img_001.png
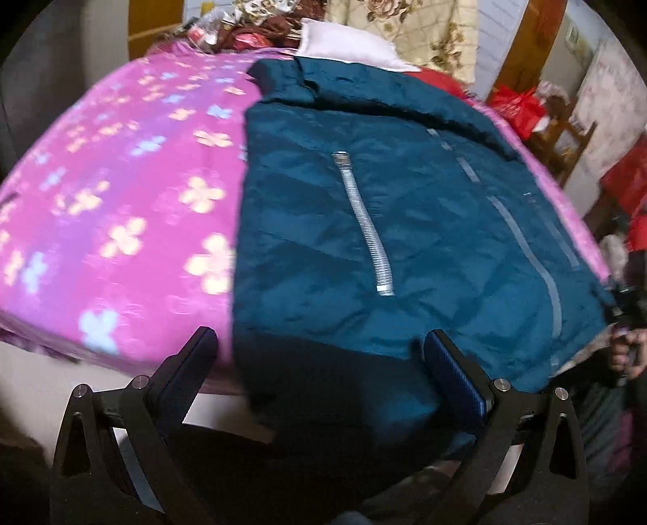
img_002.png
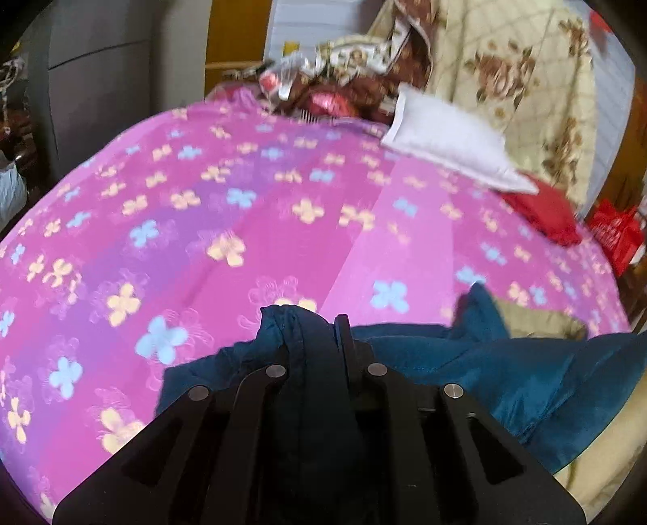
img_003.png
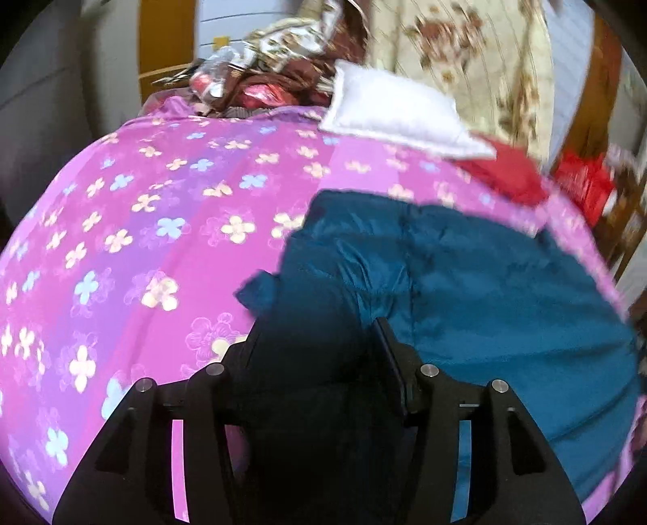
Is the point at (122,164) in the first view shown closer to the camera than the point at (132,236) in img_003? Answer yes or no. Yes
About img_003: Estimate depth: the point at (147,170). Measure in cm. 31.6 centimetres
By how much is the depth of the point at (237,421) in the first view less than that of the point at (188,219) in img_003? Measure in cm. 14.9 centimetres
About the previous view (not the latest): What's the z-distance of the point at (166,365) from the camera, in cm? 13.7 centimetres
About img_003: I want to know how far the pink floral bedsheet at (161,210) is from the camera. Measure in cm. 26.0 centimetres
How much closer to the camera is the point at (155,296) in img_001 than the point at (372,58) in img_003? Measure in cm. 45.2 centimetres
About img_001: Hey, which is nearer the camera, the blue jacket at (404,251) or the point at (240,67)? The blue jacket at (404,251)
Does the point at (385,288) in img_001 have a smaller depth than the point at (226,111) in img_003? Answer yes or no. Yes
